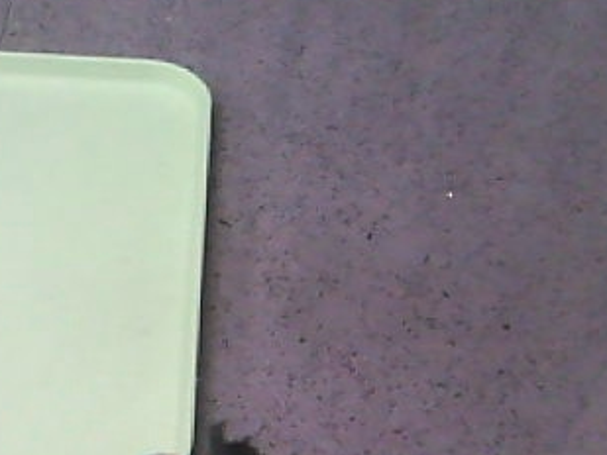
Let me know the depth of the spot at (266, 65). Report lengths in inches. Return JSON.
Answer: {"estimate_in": 20.4}
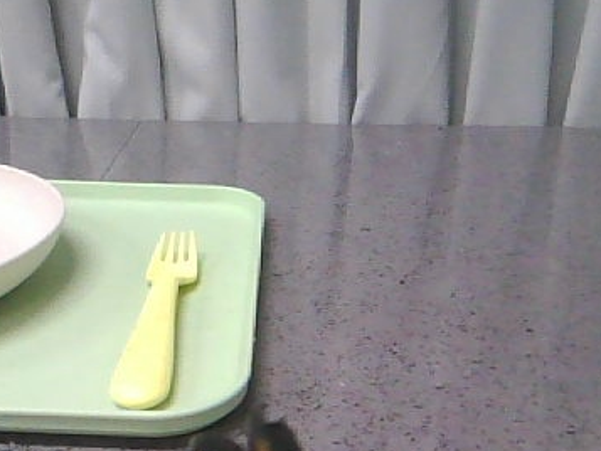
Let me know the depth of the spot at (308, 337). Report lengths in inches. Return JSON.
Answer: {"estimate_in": 14.4}
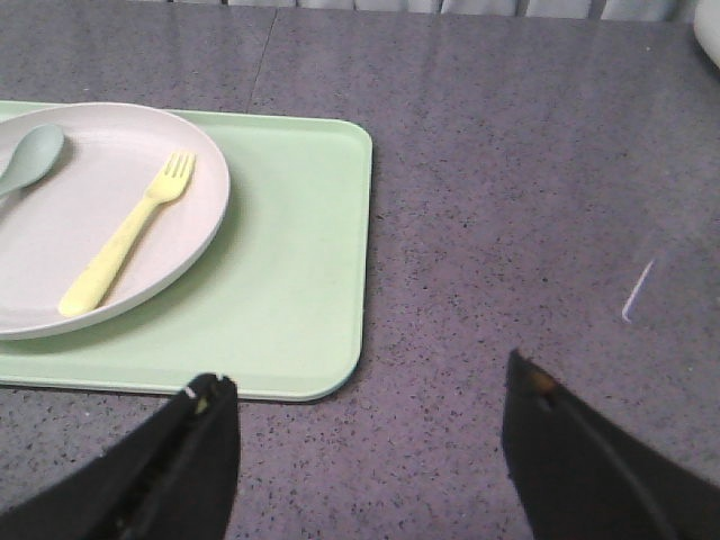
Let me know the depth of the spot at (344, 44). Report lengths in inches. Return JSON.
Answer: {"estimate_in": 23.6}
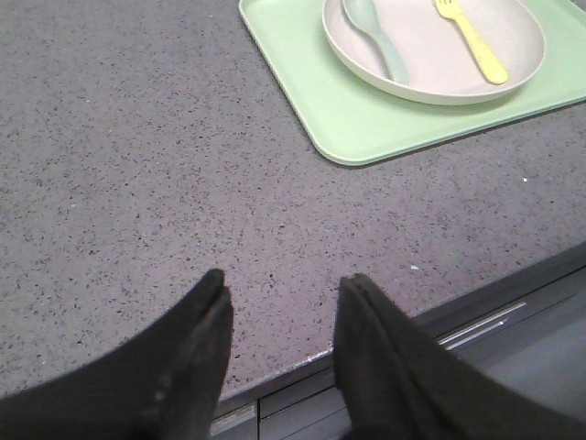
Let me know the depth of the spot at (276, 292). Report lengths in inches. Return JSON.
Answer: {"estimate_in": 12.2}
